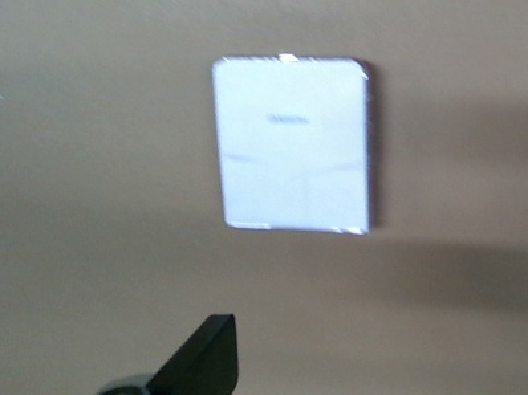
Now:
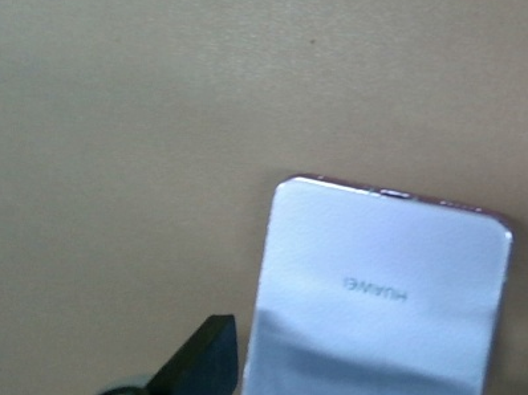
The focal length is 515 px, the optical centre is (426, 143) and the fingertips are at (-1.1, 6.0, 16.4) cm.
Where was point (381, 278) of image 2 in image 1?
[291, 112]
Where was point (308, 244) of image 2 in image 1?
[241, 100]
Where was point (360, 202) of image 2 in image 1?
[265, 66]
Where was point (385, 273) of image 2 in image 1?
[292, 109]
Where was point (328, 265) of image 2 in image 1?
[257, 111]
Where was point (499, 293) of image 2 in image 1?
[365, 108]
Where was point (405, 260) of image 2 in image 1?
[302, 98]
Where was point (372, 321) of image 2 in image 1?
[291, 140]
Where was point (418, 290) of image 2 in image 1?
[314, 115]
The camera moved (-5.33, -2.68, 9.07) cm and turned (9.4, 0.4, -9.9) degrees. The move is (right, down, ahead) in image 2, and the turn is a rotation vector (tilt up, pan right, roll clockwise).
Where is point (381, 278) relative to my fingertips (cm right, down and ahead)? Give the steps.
In image 1: (291, 112)
Lens distortion: small
Corrected for the turn = (291, 112) rotated by (-9.4, -0.4, 9.9) degrees = (287, 173)
Parallax in y = 173 - 278 = -105 px
Pixels from centre = 173 - 143 = 30 px
Depth = (focal length * move down - pixels from centre * move ahead) / parallax = (515 * (-2.68) - 30 * 9.07) / (-105) = (-1380.2 - 272.1) / (-105) = -1652.3 / (-105) = 15.7 cm
Right of the camera = (x - centre x) * depth / focal length = (381 - 426) * 15.7 / 515 = -1.4 cm
Down from the camera = (y - centre y) * depth / focal length = (278 - 143) * 15.7 / 515 = 4.1 cm
From the fingertips = (right, down, depth) - fingertips = (-1.4, 4.1, 15.7) - (-1.1, 6.0, 16.4) = (-0.3, -1.9, -0.7) cm
Would closing now pinch that exact spot? no
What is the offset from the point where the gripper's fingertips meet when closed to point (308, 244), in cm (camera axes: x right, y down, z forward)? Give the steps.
In image 1: (241, 100)
Lens distortion: small
Corrected for the turn = (241, 100) rotated by (-9.4, -0.4, 9.9) degrees = (241, 153)
Parallax in y = 153 - 244 = -91 px
Pixels from centre = 153 - 143 = 10 px
Depth = (focal length * move down - pixels from centre * move ahead) / parallax = (515 * (-2.68) - 10 * 9.07) / (-91) = (-1380.2 - 90.7) / (-91) = -1470.9 / (-91) = 16.2 cm
Right of the camera = (x - centre x) * depth / focal length = (308 - 426) * 16.2 / 515 = -3.7 cm
Down from the camera = (y - centre y) * depth / focal length = (244 - 143) * 16.2 / 515 = 3.2 cm
From the fingertips = (right, down, depth) - fingertips = (-3.7, 3.2, 16.2) - (-1.1, 6.0, 16.4) = (-2.6, -2.8, -0.2) cm
Would closing now pinch that exact spot? no
